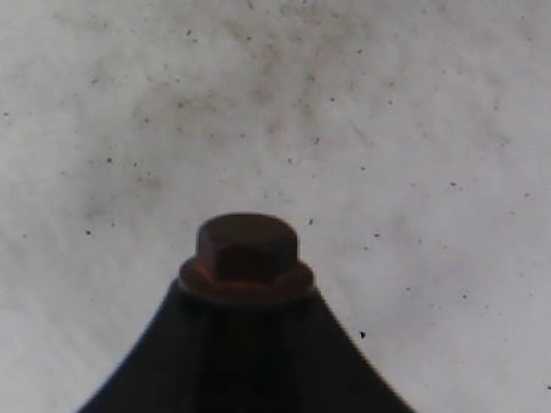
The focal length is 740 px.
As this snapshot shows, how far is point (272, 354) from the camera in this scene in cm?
10.5

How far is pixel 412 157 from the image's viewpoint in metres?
0.25

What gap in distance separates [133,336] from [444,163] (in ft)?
0.39

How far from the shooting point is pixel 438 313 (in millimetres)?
253

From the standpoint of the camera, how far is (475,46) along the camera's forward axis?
10.11 inches

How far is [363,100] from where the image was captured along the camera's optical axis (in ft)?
0.82

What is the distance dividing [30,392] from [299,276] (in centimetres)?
15.0

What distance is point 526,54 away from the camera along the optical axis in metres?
0.26

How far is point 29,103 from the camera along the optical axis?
23.5 centimetres

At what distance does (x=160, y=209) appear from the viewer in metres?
0.24

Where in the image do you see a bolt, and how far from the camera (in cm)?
(247, 254), 10.6 cm

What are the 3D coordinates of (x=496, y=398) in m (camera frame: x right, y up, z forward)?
(0.071, -0.062, 0.255)

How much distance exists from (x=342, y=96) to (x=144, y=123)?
2.67 inches

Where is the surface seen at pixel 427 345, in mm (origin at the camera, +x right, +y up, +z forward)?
(49, -45, 252)

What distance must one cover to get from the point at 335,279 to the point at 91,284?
0.259ft
